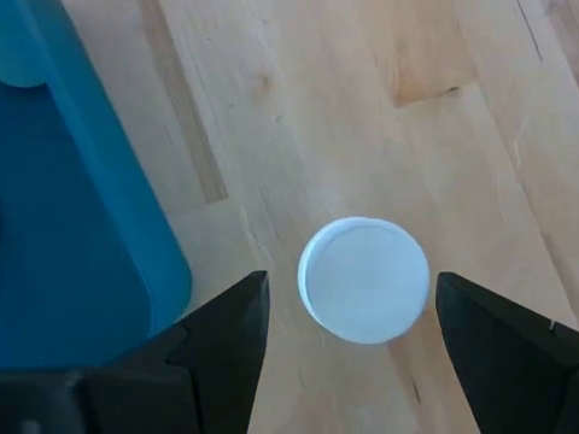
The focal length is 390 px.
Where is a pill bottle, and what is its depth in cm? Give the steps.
Position in the image: (363, 279)
Endpoints: (363, 217), (363, 344)
Size in the image = 344 - 217 = 127 px
Real size ~ 3.5 cm
Depth = focal length * real size / size in the image = 390 * 3.5 / 127 = 10.7 cm
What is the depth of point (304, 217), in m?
0.18
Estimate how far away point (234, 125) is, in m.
0.18
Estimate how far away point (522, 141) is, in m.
0.19
